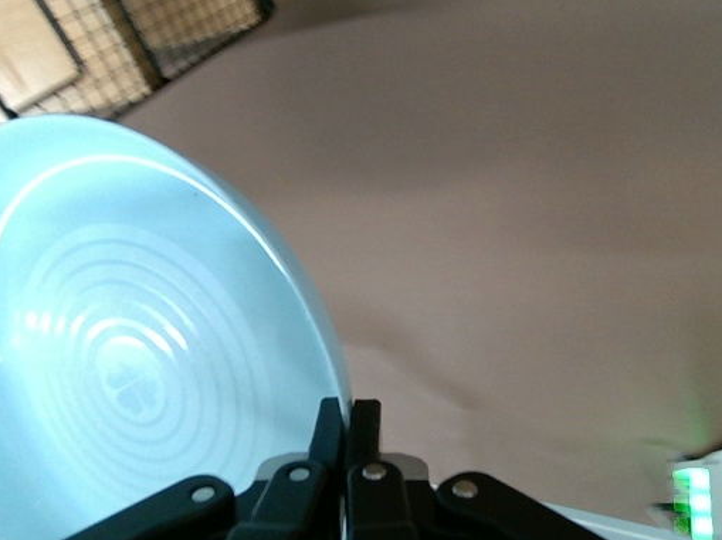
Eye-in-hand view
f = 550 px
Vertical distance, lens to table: 16.1 inches
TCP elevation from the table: 13.2 inches
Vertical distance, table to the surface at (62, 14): 6.3 inches
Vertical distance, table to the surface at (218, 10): 2.5 inches
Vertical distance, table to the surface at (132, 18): 5.6 inches
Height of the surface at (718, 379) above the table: 0.0 inches
